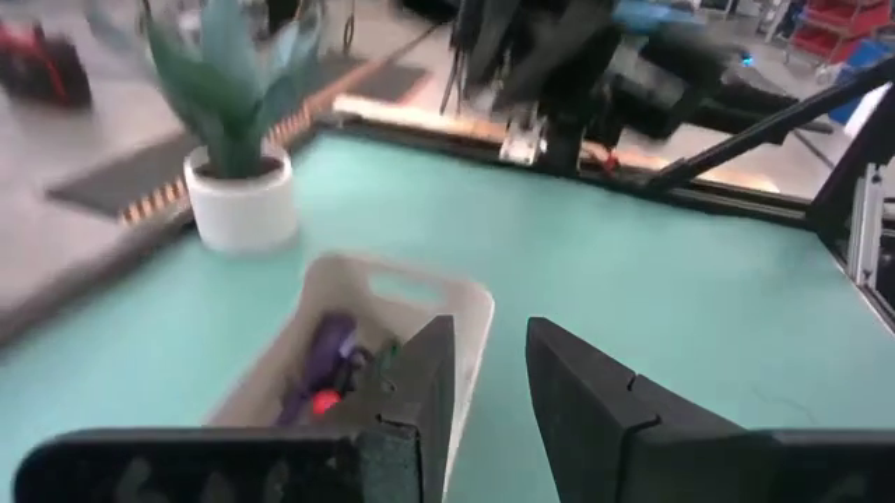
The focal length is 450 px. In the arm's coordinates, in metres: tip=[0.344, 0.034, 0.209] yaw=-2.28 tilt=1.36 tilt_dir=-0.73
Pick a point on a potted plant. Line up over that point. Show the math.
Potted plant: pixel (231, 92)
Spot straight below the gripper: below the picture
Error right in the picture ≈ -0.204 m
Error up in the picture ≈ 0.332 m
Picture right, in the arm's axes = (cos(yaw), sin(yaw)) = (cos(-2.28), sin(-2.28)) = (-0.651, -0.759)
Picture up, in the arm's axes = (-sin(yaw), cos(yaw)) = (0.759, -0.651)
Move = error right × picture right + error up × picture up = -0.204 × (-0.651, -0.759) + 0.332 × (0.759, -0.651) = (0.385, -0.061) m
New position = tip + move = (0.344, 0.034) + (0.385, -0.061) = (0.729, -0.027) m
Distance to move = √(0.385² + (-0.061)²) = 0.390 m
Already lined up (within 0.02 m)? 0.390 ≥ 0.02, so no
